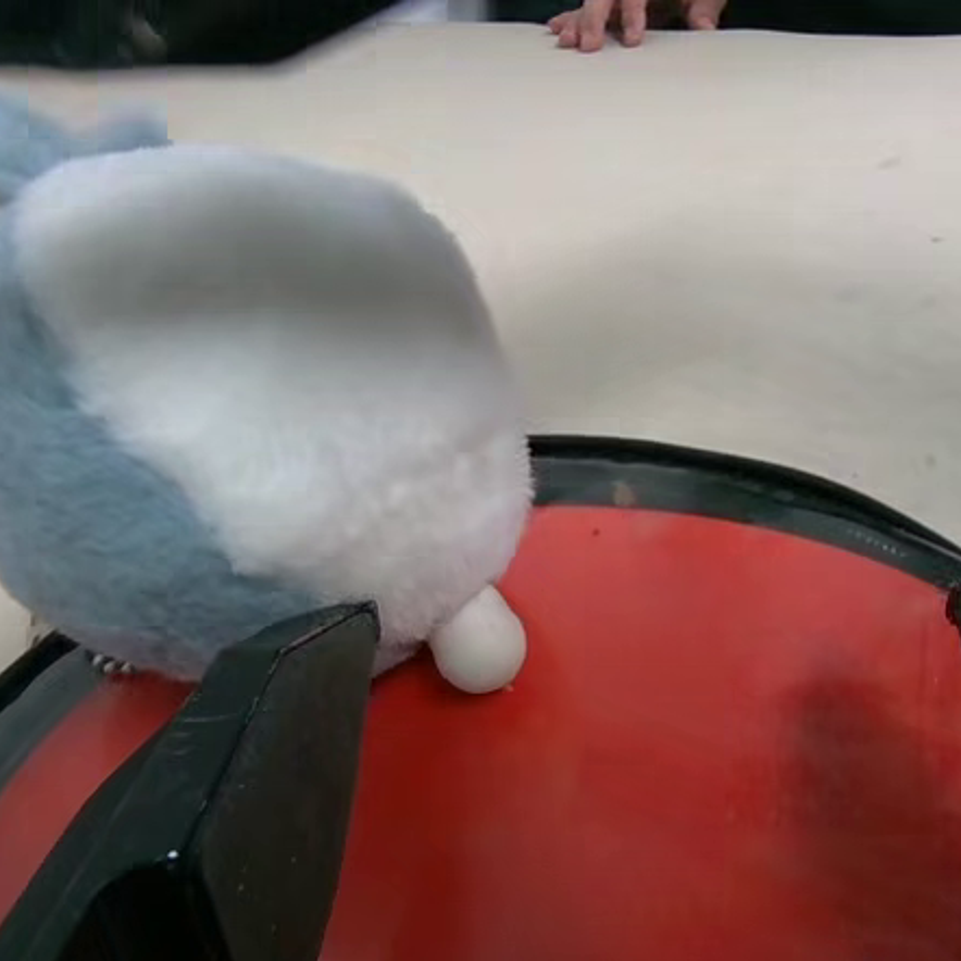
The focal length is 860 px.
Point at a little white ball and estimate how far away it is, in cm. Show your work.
Position in the image: (479, 642)
Endpoints: (447, 677), (519, 618)
Size in the image = sqrt((519 - 447)^2 + (677 - 618)^2) = 93 px
Real size: about 1.4 cm
Distance = focal length * real size / size in the image = 860 * 1.4 / 93 = 12.9 cm
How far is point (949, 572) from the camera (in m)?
0.146
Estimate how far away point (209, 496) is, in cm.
10.2
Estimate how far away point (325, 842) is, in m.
0.081
